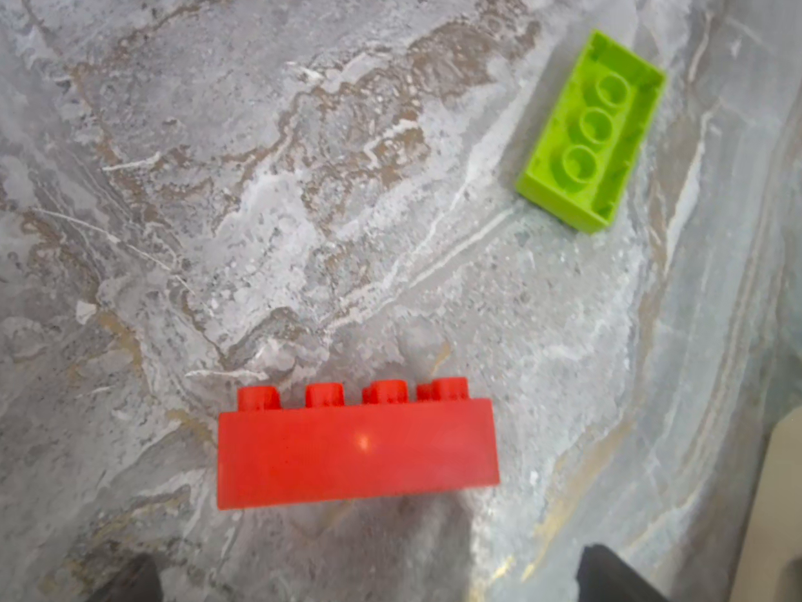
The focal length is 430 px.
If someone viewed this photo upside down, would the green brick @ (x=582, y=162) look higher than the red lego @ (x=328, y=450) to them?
no
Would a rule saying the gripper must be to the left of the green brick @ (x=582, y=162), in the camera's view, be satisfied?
yes
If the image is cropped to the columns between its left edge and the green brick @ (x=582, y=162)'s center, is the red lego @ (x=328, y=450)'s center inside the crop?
yes
